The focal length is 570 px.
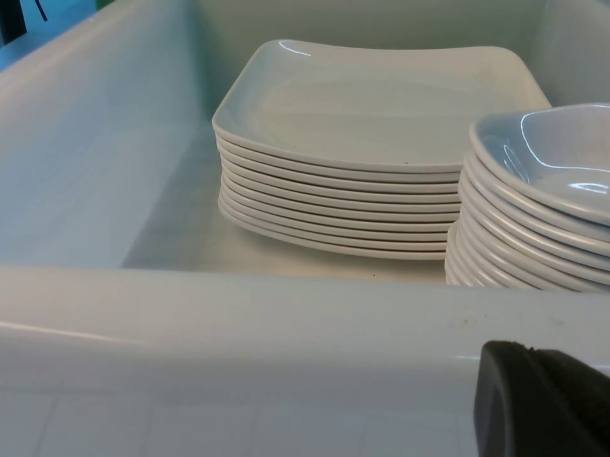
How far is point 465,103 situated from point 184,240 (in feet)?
0.88

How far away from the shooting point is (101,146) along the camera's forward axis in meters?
0.39

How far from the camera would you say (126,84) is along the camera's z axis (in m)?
0.44

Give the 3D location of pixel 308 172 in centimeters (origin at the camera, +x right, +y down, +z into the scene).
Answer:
(0.2, -3.5, 35.7)

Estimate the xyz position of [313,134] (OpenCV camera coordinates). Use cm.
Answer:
(0.7, -7.8, 47.7)

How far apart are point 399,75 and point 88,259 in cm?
32.9

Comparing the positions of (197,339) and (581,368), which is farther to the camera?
(197,339)

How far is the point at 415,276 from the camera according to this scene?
0.38 meters

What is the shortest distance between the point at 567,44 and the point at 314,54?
8.75 inches

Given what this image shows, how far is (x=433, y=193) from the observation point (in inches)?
13.90

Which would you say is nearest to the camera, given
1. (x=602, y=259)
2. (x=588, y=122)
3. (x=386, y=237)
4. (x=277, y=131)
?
(x=602, y=259)

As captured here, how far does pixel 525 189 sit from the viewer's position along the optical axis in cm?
22.5

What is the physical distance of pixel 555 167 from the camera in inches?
11.84

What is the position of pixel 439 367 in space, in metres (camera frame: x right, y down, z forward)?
(0.031, 0.032, 0.133)

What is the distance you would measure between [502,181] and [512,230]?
0.81 inches

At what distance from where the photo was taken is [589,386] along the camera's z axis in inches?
3.76

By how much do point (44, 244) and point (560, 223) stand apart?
26.2 centimetres

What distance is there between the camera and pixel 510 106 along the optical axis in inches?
18.57

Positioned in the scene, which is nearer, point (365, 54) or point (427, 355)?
point (427, 355)

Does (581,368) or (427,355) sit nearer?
(581,368)

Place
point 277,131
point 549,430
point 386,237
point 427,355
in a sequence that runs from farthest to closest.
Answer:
1. point 277,131
2. point 386,237
3. point 427,355
4. point 549,430

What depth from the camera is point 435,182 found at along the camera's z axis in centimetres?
35.0

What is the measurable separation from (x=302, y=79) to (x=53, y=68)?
0.25 m
